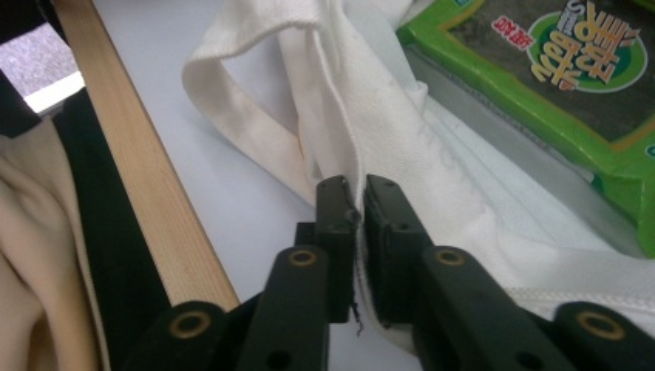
which farther the point at column 587, row 291 vs the point at column 70, row 121 ... the point at column 70, row 121
the point at column 300, row 326 observed depth ... 5.3 centimetres
the point at column 416, row 53 to the point at column 164, row 96 dist ... 14.5 centimetres
the point at column 348, row 192 z-depth ... 9.9 centimetres
